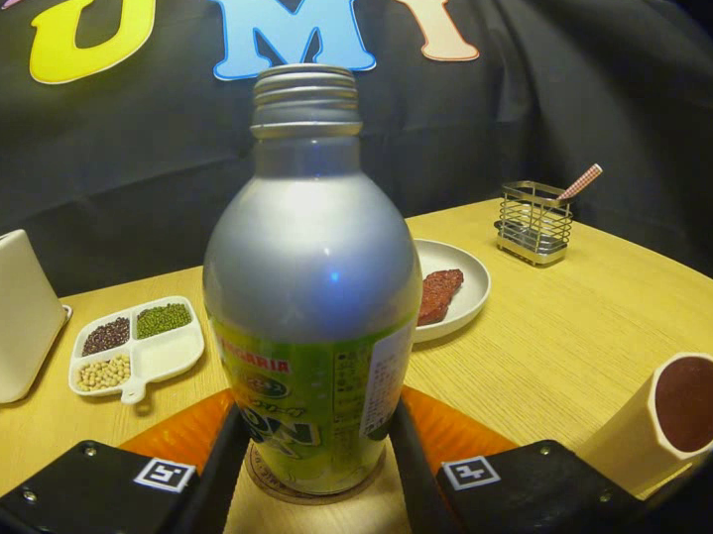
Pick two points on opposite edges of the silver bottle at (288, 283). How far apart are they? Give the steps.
True size ≈ 5.9 cm
Edges: (206, 306), (415, 249)
Size in pixels = sqrt((415 - 206)^2 + (306 - 249)^2) = 217 px
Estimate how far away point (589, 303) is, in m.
0.25
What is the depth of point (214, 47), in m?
0.43
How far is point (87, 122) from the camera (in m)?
0.40
